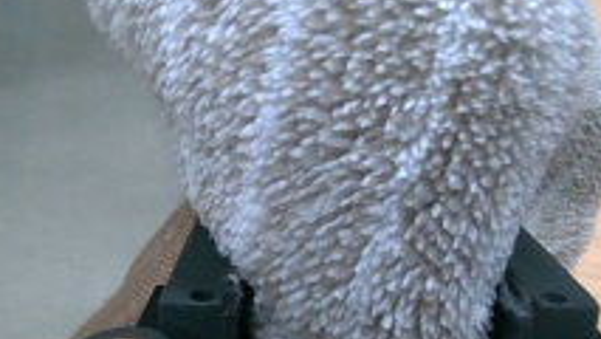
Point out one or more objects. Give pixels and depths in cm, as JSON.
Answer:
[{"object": "bunched beige terry towel", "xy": [368, 131], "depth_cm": 7.7}]

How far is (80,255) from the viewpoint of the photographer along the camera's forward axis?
197mm

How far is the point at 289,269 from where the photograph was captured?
0.261 ft

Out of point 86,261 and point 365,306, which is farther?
point 86,261

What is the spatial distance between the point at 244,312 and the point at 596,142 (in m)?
0.066

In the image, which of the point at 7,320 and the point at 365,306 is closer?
the point at 365,306

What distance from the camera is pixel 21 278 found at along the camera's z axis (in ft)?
0.620

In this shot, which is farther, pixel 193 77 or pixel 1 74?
pixel 1 74

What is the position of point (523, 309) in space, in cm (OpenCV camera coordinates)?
(2.9, 1.8, 7.7)

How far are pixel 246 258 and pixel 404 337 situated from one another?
0.023 m

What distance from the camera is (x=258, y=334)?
8.2cm

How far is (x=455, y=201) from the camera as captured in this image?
0.077m

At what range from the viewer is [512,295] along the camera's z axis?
0.267ft

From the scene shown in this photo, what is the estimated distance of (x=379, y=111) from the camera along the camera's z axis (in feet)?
0.253

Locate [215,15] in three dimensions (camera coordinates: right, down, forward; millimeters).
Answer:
(-11, -20, 82)

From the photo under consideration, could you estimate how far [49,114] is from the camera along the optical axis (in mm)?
256
